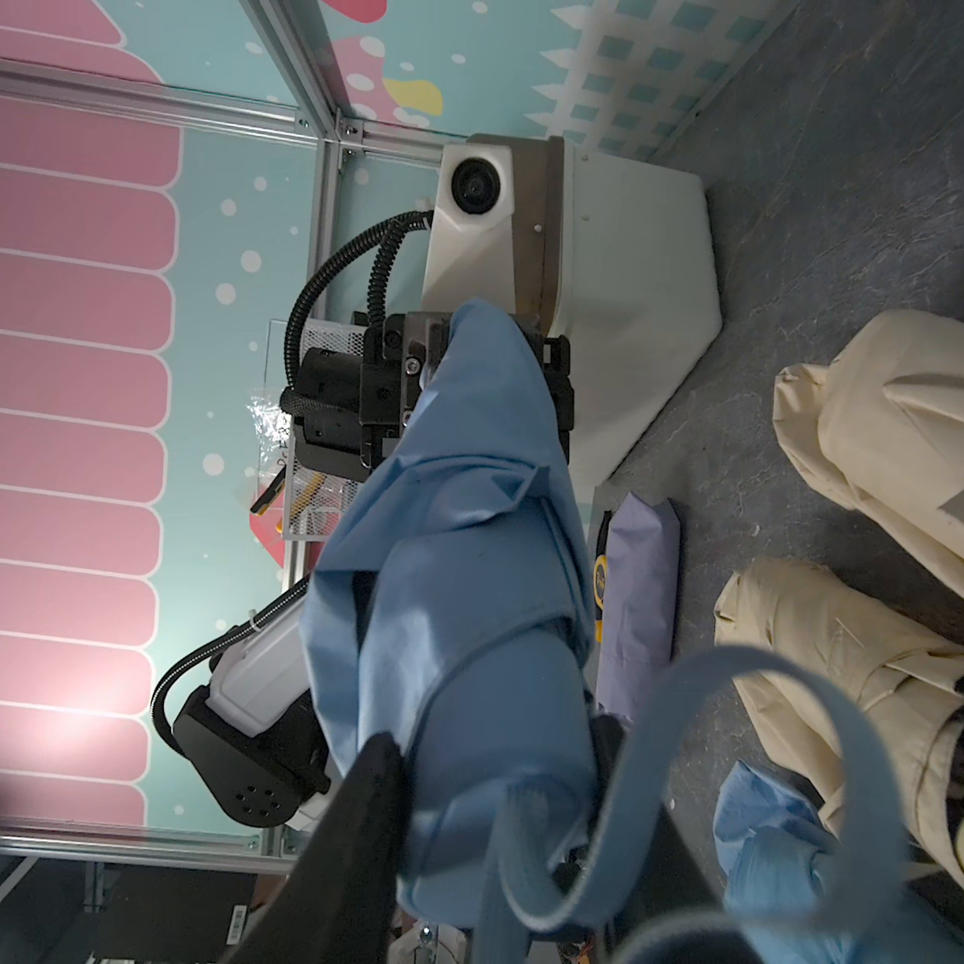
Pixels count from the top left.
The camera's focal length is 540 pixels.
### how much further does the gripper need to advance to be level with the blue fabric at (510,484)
Approx. 1.5 inches.

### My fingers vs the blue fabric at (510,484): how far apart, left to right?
From here, 0.2 inches right.

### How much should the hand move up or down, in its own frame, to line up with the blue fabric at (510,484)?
About 1.3 inches up.

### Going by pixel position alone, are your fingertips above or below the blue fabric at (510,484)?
In the picture, the fingertips are below the blue fabric at (510,484).

